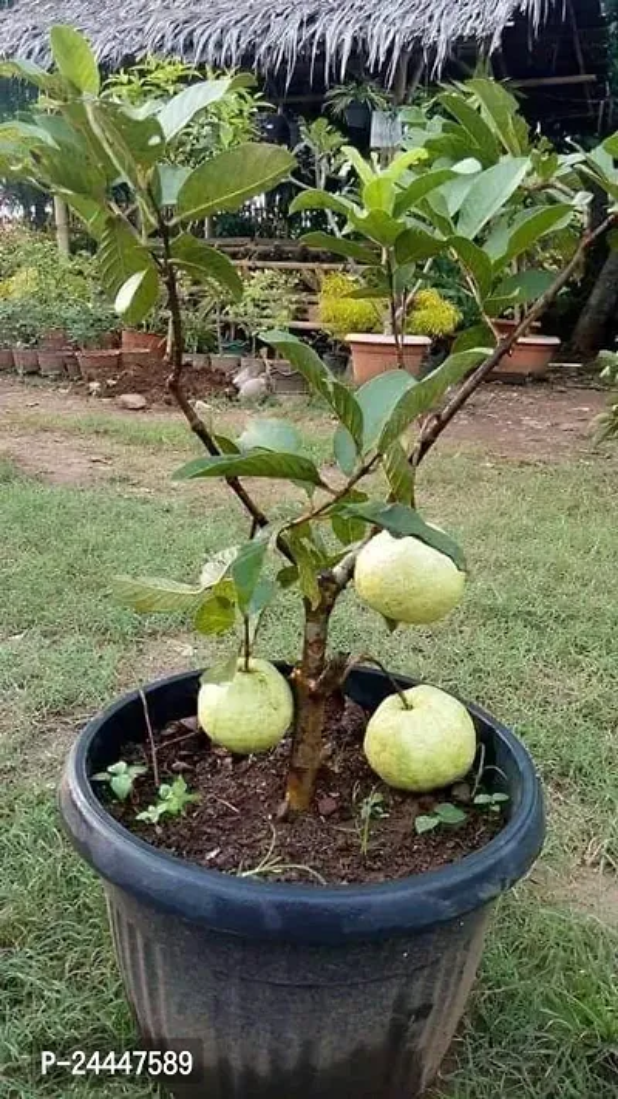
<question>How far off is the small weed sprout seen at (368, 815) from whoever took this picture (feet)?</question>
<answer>It's about 4.4 ft away.</answer>
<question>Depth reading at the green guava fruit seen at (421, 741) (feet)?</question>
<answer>It's 4.2 ft away.</answer>
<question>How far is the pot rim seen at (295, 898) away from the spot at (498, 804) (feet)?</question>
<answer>About 0.9 ft, straight-line.</answer>
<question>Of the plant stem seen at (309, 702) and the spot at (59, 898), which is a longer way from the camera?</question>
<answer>That's the spot at (59, 898).</answer>
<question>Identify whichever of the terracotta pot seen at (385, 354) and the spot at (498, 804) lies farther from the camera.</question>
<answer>The terracotta pot seen at (385, 354) sits farther back.</answer>
